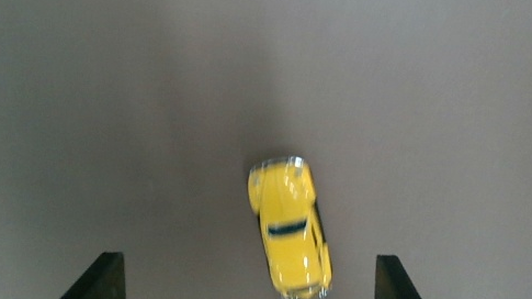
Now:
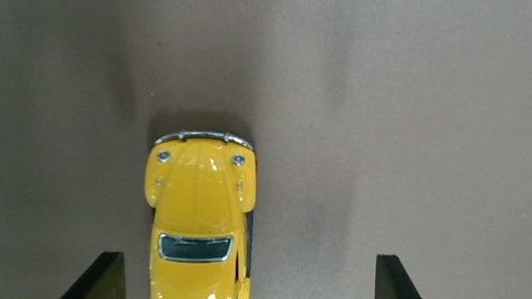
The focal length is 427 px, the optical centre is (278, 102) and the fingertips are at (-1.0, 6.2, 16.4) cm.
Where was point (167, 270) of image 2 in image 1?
[275, 247]
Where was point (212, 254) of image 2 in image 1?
[297, 231]
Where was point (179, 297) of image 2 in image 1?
[286, 262]
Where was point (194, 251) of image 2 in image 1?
[287, 233]
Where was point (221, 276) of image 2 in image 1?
[305, 243]
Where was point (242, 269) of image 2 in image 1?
[319, 237]
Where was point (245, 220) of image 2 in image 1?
[312, 209]
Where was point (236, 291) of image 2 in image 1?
[317, 251]
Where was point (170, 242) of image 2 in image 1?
[273, 231]
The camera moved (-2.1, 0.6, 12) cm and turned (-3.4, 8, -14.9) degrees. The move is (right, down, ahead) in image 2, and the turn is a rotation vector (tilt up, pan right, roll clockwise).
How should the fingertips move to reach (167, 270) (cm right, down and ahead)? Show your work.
In image 1: (275, 247)
Lens distortion: small
Corrected for the turn = (275, 247) rotated by (3.4, -8, 14.9) degrees = (182, 208)
Shift in y = 208 − 270 = -62 px
Pixels from centre = 208 − 102 = 106 px
Depth = (focal length × move down − pixels from centre × move ahead) ÷ shift = (427 × 0.6 − 106 × 12) ÷ (-62) = (256.2 − 1272) ÷ (-62) = -1015.8 ÷ (-62) = 16.4 cm
Right of the camera = (x − centre x) × depth ÷ focal length = (167 − 278) × 16.4 ÷ 427 = -4.3 cm
Down from the camera = (y − centre y) × depth ÷ focal length = (270 − 102) × 16.4 ÷ 427 = 6.5 cm
From the fingertips = (right, down, depth) − fingertips = (-4.3, 6.5, 16.4) − (-1.0, 6.2, 16.4) = (-3.3, 0.3, 0.0) cm
Would closing now pinch that exact spot? maybe
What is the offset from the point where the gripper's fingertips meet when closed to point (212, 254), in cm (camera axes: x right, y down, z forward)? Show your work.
In image 1: (297, 231)
Lens distortion: small
Corrected for the turn = (297, 231) rotated by (3.4, -8, 14.9) degrees = (208, 198)
Shift in y = 198 − 254 = -56 px
Pixels from centre = 198 − 102 = 96 px
Depth = (focal length × move down − pixels from centre × move ahead) ÷ shift = (427 × 0.6 − 96 × 12) ÷ (-56) = (256.2 − 1152) ÷ (-56) = -895.8 ÷ (-56) = 16.0 cm
Right of the camera = (x − centre x) × depth ÷ focal length = (212 − 278) × 16.0 ÷ 427 = -2.5 cm
Down from the camera = (y − centre y) × depth ÷ focal length = (254 − 102) × 16.0 ÷ 427 = 5.7 cm
From the fingertips = (right, down, depth) − fingertips = (-2.5, 5.7, 16.0) − (-1.0, 6.2, 16.4) = (-1.5, -0.5, -0.4) cm
Would closing now pinch that exact spot? yes
